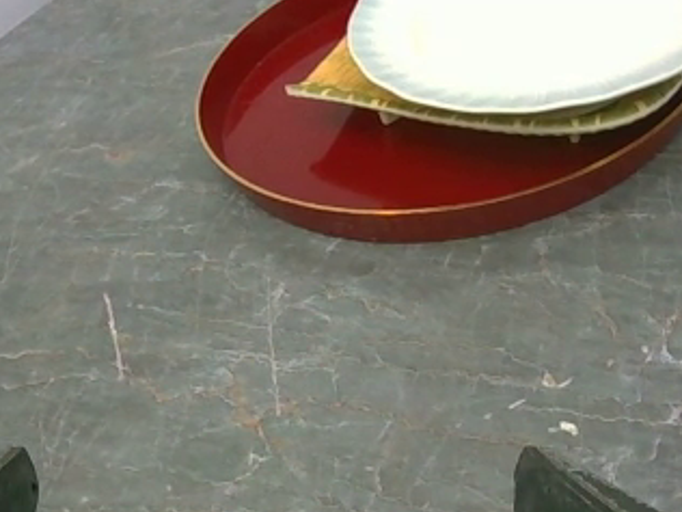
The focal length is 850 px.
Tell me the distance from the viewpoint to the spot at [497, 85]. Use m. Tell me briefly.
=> The spot at [497, 85] is at a depth of 0.441 metres.
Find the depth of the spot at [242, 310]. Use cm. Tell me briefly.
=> Measured from the camera, the spot at [242, 310] is 42.6 centimetres away.
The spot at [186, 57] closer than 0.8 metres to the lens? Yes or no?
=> yes
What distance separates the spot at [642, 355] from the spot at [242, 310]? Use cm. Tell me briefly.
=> distance from the spot at [642, 355] to the spot at [242, 310] is roughly 18.9 centimetres
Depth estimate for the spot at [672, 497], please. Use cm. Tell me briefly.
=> Along the camera's viewing axis, the spot at [672, 497] is 30.6 centimetres out.
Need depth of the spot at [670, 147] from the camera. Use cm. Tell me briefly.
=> Looking through the camera, the spot at [670, 147] is about 45.2 centimetres away.
